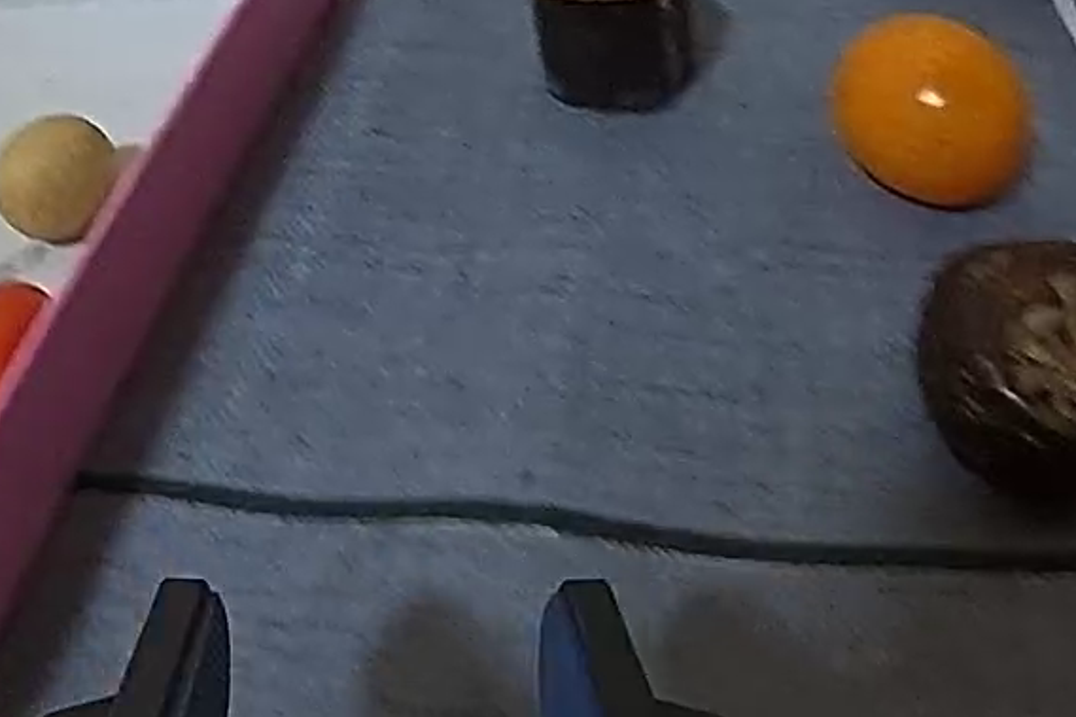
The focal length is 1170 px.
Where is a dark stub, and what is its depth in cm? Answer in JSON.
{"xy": [611, 23], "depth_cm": 22.5}
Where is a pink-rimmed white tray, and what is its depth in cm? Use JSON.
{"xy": [31, 477], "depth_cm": 17.6}
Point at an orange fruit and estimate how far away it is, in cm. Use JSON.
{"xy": [933, 108], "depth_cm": 18.9}
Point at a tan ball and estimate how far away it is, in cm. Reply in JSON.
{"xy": [53, 174], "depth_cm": 22.6}
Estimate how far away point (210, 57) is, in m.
0.225
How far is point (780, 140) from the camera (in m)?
0.224
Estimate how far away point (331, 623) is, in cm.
16.5
